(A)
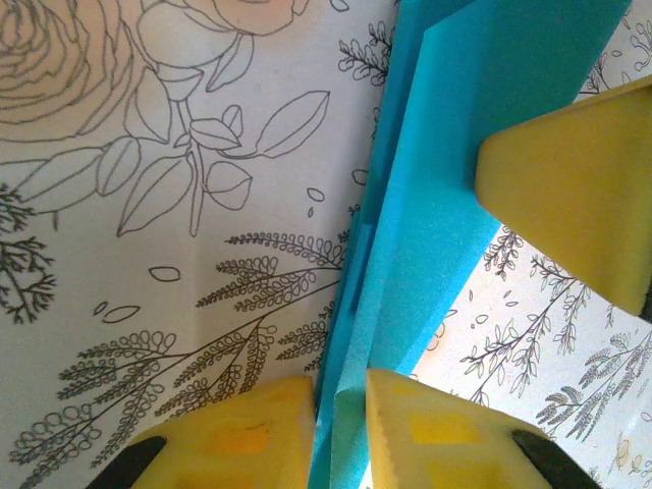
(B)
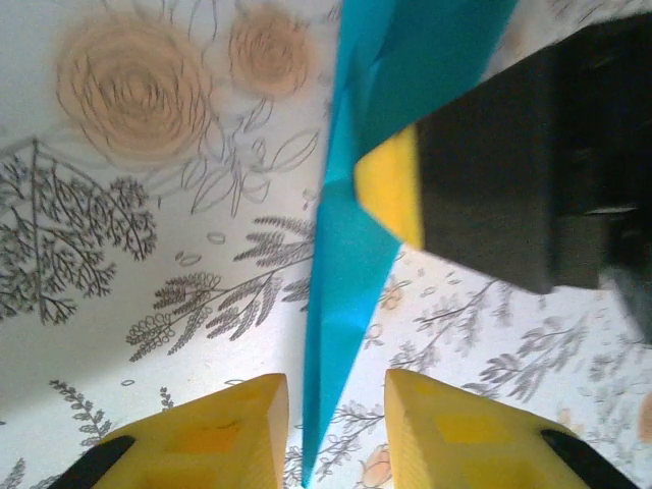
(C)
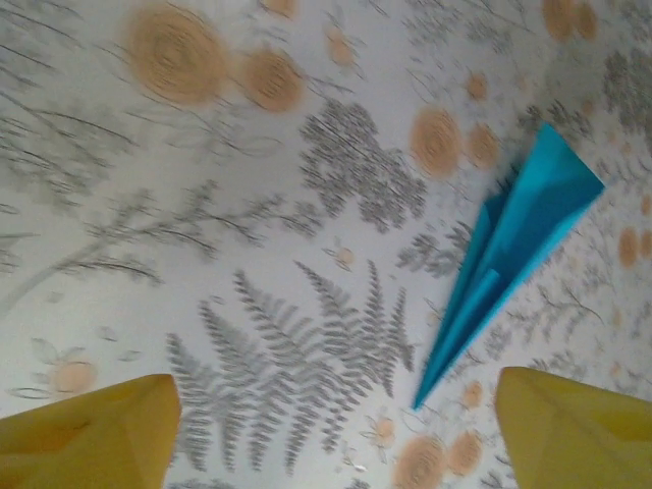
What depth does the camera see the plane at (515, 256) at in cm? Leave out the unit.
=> 24.8
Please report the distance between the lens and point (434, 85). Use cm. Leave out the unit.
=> 23.4
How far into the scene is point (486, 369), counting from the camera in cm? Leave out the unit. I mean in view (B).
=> 18.8
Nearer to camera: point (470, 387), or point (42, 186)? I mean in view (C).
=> point (42, 186)
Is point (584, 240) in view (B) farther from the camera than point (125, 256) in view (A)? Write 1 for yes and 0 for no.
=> 1
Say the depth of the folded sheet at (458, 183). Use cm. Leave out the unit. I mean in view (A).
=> 9.4
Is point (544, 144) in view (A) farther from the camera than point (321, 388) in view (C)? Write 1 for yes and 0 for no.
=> 0
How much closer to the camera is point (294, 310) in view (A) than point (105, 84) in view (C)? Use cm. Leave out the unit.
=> 5.8
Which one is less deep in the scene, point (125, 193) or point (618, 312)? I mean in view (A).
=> point (125, 193)
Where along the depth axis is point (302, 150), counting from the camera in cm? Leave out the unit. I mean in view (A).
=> 8.4
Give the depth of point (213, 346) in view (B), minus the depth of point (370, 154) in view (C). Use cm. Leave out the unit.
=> -8.5
